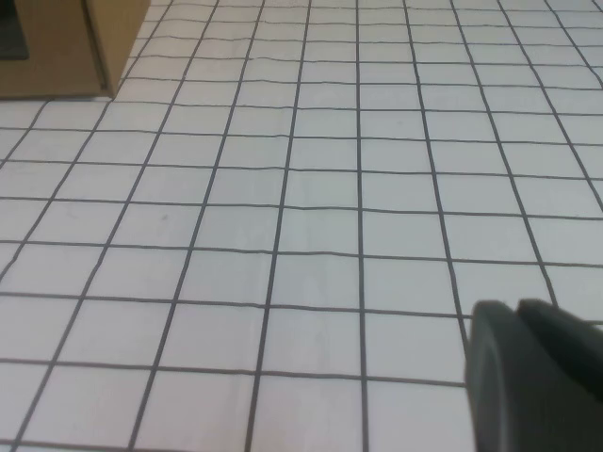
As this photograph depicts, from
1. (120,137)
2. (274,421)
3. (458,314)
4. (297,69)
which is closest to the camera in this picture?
(274,421)

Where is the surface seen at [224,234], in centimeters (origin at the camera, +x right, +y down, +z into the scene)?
(-4.0, 0.1, 32.9)

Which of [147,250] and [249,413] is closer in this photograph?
[249,413]

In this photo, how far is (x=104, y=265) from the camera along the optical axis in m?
0.313

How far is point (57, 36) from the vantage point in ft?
1.333

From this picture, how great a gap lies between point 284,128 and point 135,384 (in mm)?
220

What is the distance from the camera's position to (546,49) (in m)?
0.494

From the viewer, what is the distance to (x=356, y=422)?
241 mm

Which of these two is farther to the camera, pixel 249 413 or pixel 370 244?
pixel 370 244

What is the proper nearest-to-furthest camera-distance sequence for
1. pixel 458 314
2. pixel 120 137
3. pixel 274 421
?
1. pixel 274 421
2. pixel 458 314
3. pixel 120 137

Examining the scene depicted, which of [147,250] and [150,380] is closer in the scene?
[150,380]

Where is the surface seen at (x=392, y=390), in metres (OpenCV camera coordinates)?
(0.043, 0.070, 0.252)

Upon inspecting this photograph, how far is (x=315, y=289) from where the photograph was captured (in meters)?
0.296

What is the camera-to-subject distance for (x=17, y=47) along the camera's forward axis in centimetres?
41.1

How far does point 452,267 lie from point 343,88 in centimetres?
20.2

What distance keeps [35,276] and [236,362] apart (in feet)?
0.412

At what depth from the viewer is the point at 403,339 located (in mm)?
272

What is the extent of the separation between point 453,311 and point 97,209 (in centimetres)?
21.5

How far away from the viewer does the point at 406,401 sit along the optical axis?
0.813 feet

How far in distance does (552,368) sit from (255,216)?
0.261 meters

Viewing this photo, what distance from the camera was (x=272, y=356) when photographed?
26.6cm

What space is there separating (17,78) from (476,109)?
0.342m

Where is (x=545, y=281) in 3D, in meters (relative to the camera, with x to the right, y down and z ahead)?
(0.131, 0.025, 0.298)
